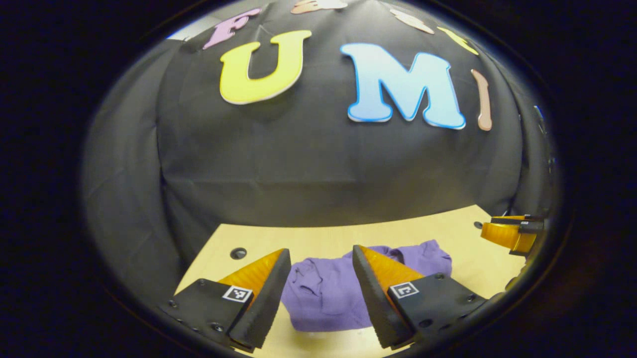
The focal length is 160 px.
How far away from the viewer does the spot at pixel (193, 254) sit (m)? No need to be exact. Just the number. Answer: 0.79
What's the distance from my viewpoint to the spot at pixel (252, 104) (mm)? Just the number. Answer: 417
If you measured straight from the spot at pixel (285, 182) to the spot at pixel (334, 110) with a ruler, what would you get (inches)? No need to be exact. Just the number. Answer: 11
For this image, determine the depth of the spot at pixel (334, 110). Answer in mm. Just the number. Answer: 397
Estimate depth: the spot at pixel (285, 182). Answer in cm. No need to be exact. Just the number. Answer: 49
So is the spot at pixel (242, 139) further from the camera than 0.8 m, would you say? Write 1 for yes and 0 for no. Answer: 0
